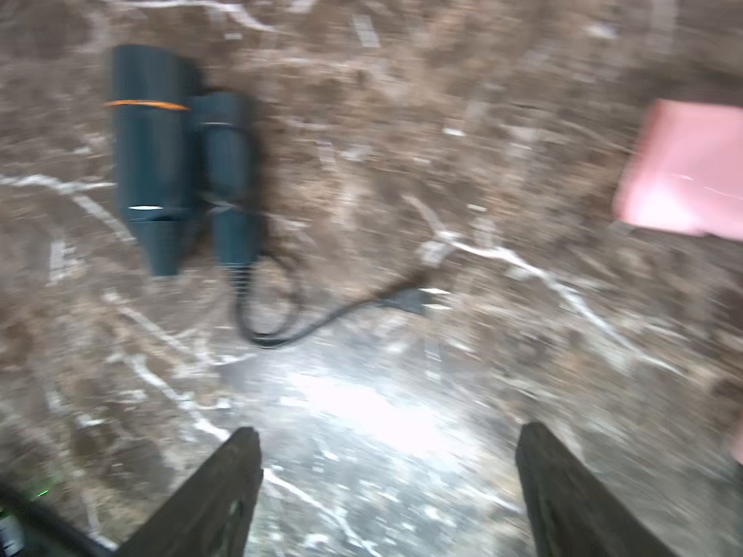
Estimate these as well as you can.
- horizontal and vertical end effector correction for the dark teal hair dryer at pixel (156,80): left 6.9 in, up 3.0 in
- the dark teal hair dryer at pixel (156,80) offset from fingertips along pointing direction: 8.4 in
